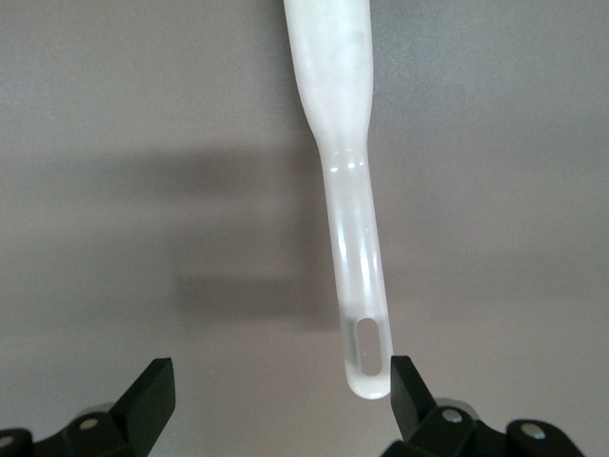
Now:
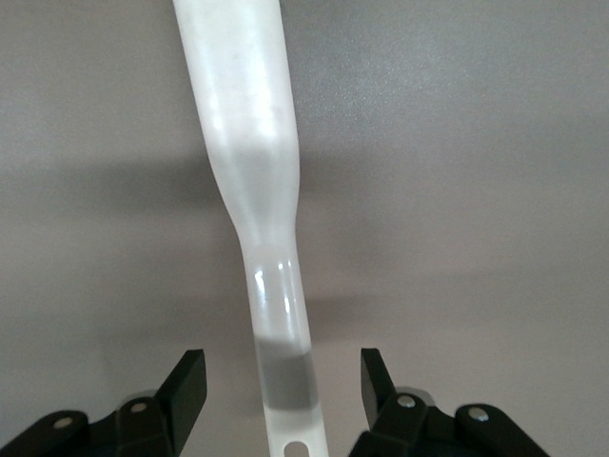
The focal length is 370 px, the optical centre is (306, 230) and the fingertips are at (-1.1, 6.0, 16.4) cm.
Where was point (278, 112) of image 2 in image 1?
[361, 36]
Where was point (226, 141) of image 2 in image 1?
[314, 61]
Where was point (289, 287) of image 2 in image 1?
[362, 192]
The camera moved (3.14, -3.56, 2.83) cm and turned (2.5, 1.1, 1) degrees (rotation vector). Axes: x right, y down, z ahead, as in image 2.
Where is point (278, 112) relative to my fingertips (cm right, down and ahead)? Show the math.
In image 1: (361, 36)
Lens distortion: small
Corrected for the turn = (361, 36) rotated by (-2.5, -1.1, -1) degrees = (349, 56)
Parallax in x = 349 - 278 = 71 px
Pixels from centre = 349 - 306 = 43 px
Depth = (focal length * move right - pixels from centre * move ahead) / parallax = (370 * 3.14 - 43 * 2.83) / 71 = (1161.8 - 121.69) / 71 = 1040.11 / 71 = 14.6 cm
Right of the camera = (x - centre x) * depth / focal length = (278 - 306) * 14.6 / 370 = -1.1 cm
Down from the camera = (y - centre y) * depth / focal length = (112 - 230) * 14.6 / 370 = -4.7 cm
Offset = (right, down, depth) - fingertips = (-1.1, -4.7, 14.6) - (-1.1, 6.0, 16.4) = (0.0, -10.7, -1.8) cm
Is that point where the fingertips would close? no
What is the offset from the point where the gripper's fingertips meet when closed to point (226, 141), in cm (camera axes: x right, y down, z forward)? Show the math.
In image 1: (314, 61)
Lens distortion: small
Corrected for the turn = (314, 61) rotated by (-2.5, -1.1, -1) degrees = (304, 80)
Parallax in x = 304 - 226 = 78 px
Pixels from centre = 304 - 306 = -2 px
Depth = (focal length * move right - pixels from centre * move ahead) / parallax = (370 * 3.14 - (-2) * 2.83) / 78 = (1161.8 - (-5.66)) / 78 = 1167.46 / 78 = 15.0 cm
Right of the camera = (x - centre x) * depth / focal length = (226 - 306) * 15.0 / 370 = -3.2 cm
Down from the camera = (y - centre y) * depth / focal length = (141 - 230) * 15.0 / 370 = -3.6 cm
Offset = (right, down, depth) - fingertips = (-3.2, -3.6, 15.0) - (-1.1, 6.0, 16.4) = (-2.1, -9.6, -1.4) cm
Is that point where the fingertips would close? no
